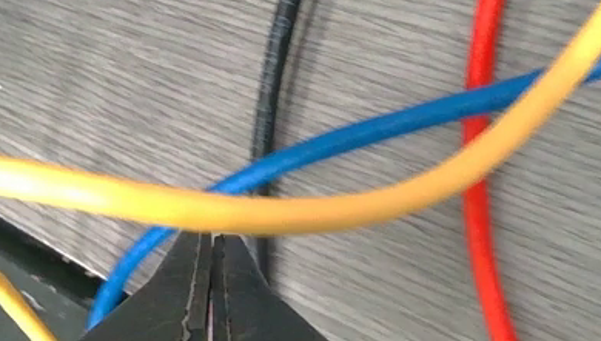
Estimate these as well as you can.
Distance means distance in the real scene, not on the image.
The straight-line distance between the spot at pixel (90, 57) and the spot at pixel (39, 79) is 2.5cm.
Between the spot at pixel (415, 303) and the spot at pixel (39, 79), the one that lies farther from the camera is the spot at pixel (39, 79).
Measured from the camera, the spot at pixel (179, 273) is 11.4cm away.
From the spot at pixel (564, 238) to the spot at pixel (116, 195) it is 11.5cm.
